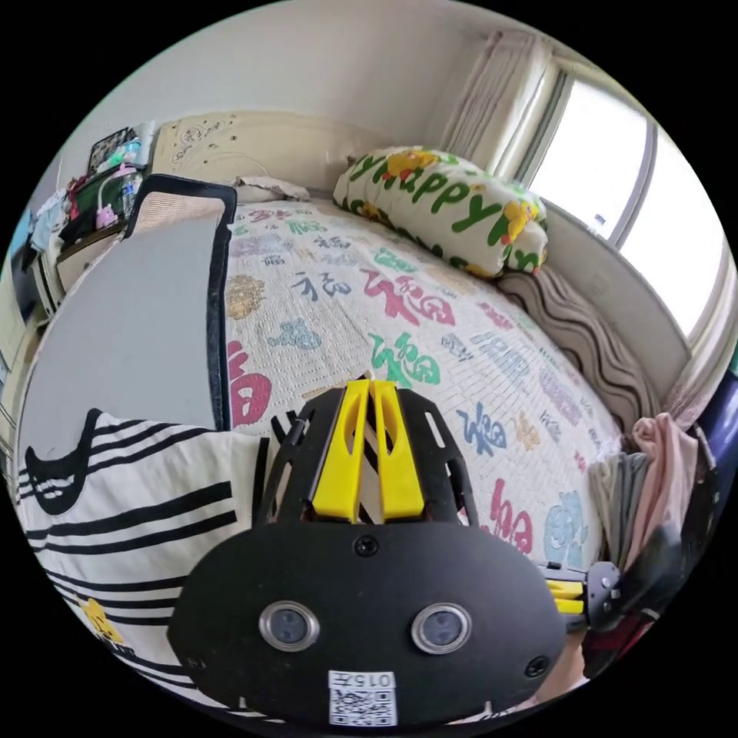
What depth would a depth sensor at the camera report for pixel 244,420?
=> 20.0 cm.
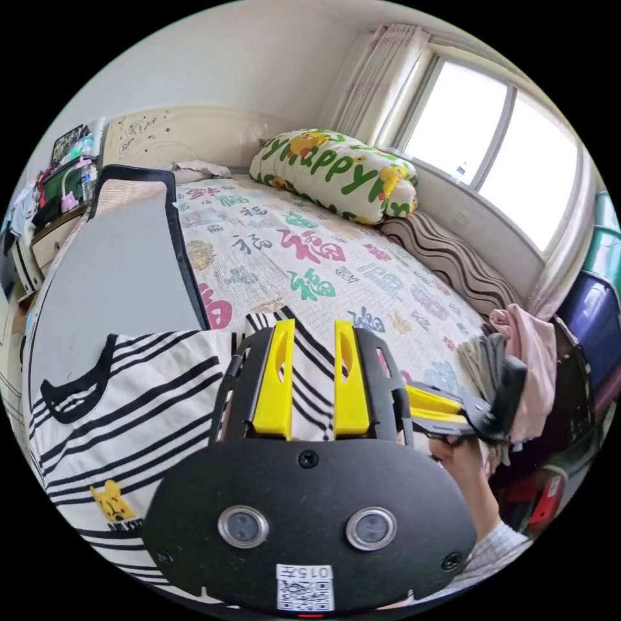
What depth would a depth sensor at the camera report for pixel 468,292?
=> 76.2 cm.
